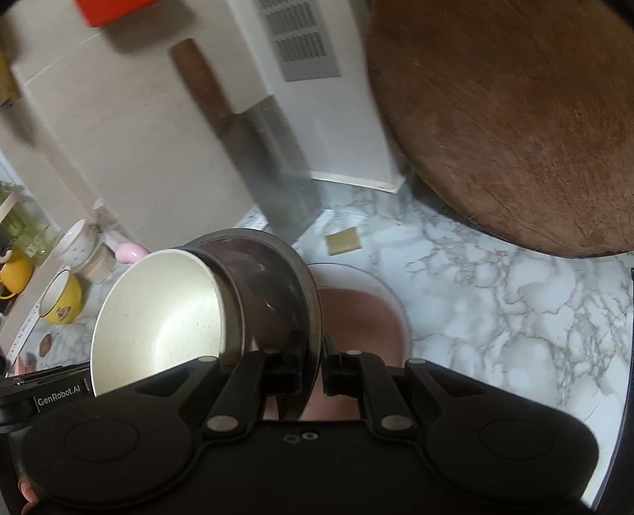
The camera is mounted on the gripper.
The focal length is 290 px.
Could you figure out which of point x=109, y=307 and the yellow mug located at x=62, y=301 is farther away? The yellow mug located at x=62, y=301.
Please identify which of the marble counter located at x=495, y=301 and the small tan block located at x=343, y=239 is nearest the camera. The marble counter.
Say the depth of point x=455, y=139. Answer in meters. 0.246 m.
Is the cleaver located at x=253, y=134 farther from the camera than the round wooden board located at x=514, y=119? Yep.
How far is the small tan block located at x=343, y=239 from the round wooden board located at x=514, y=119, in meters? 0.255 m.
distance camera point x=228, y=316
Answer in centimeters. 12.0 cm.
